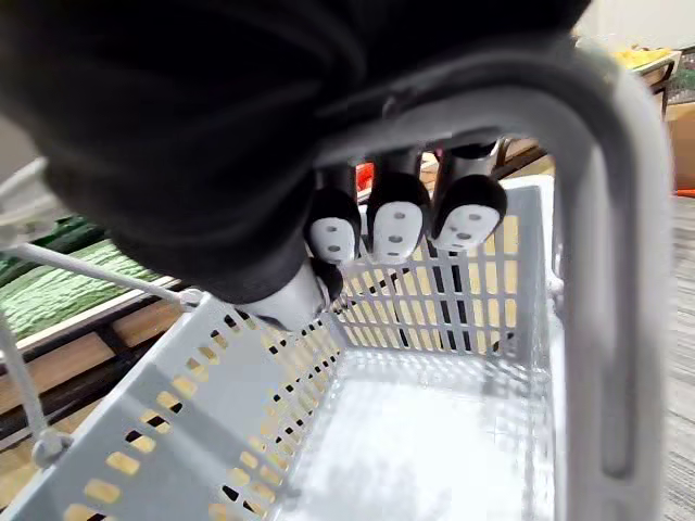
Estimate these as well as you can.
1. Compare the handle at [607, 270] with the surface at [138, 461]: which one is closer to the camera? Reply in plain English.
When the handle at [607, 270] and the surface at [138, 461] are compared by distance to the camera, the closer is the handle at [607, 270].
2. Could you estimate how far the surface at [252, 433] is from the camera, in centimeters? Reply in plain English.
From the lens, the surface at [252, 433] is about 27.0 centimeters away.
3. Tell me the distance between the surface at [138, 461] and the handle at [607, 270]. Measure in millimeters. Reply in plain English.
The estimated distance from the handle at [607, 270] to the surface at [138, 461] is 247 millimeters.
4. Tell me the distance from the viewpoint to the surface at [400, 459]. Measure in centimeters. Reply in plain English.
The camera is separated from the surface at [400, 459] by 28.7 centimeters.
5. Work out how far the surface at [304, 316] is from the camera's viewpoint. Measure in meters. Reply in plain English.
Along the camera's viewing axis, the surface at [304, 316] is 0.106 meters out.
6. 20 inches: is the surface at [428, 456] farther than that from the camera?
no
